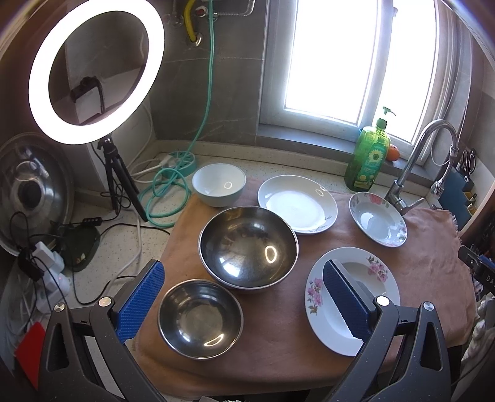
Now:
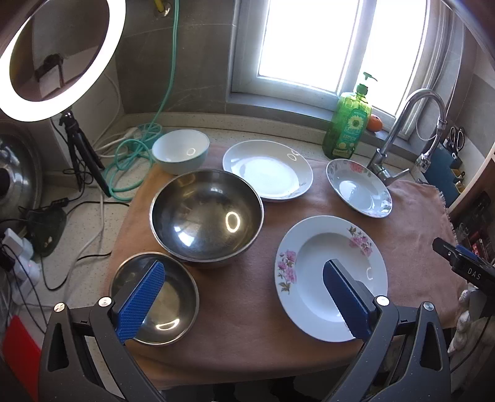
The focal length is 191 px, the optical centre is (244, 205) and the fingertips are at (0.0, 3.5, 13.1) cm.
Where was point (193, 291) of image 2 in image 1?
[238, 315]
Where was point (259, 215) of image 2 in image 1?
[294, 249]
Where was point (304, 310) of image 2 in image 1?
[329, 329]
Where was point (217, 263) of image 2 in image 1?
[257, 290]
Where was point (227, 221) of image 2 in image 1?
[266, 254]
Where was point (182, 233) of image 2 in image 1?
[226, 263]
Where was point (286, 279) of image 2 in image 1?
[314, 302]
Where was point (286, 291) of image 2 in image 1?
[314, 312]
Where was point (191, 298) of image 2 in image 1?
[235, 319]
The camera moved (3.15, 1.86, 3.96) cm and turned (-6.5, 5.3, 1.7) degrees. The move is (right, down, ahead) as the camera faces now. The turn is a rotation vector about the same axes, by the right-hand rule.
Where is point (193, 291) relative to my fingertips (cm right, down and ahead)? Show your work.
In image 1: (238, 315)
Lens distortion: too large to triangulate
Depth by eye ≈ 18.7 cm
Right of the camera ≈ -5.5 cm
Down from the camera ≈ 9.3 cm
From the fingertips = (right, down, depth) − fingertips = (-5.5, 9.3, 18.7) − (0.0, 3.5, 13.1) = (-5.5, 5.8, 5.6) cm
Between the fingers? no
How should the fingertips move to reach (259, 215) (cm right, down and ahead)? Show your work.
In image 1: (294, 249)
Lens distortion: too large to triangulate
Depth by eye ≈ 24.0 cm
Right of the camera = (x − centre x) × depth / focal length = (259 − 244) × 24.0 / 191 = 1.9 cm
Down from the camera = (y − centre y) × depth / focal length = (215 − 205) × 24.0 / 191 = 1.3 cm
From the fingertips = (right, down, depth) − fingertips = (1.9, 1.3, 24.0) − (0.0, 3.5, 13.1) = (1.9, -2.2, 10.9) cm
Between the fingers? no
